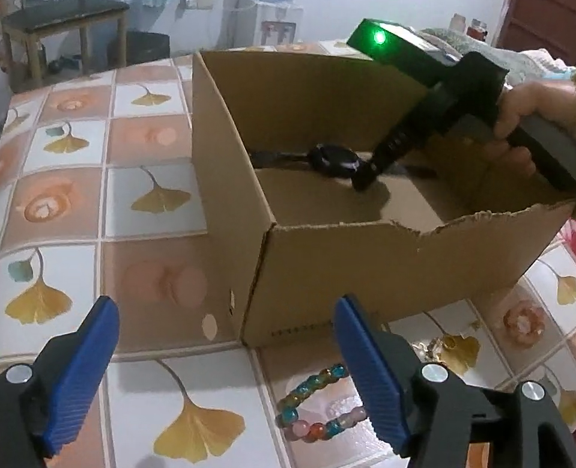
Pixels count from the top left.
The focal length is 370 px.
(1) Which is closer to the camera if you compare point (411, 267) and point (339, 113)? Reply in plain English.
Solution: Point (411, 267), I think.
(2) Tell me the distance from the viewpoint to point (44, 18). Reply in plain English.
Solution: Around 84.1 centimeters.
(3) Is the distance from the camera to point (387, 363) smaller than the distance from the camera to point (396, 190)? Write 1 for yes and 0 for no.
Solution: 1
